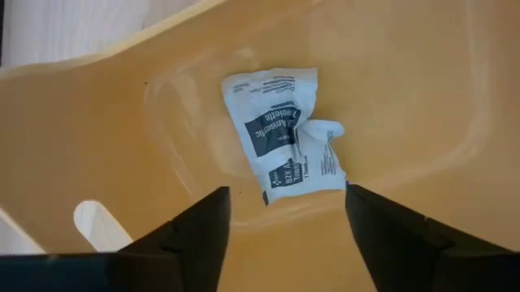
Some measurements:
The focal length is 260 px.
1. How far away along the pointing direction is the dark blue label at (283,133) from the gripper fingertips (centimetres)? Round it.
4
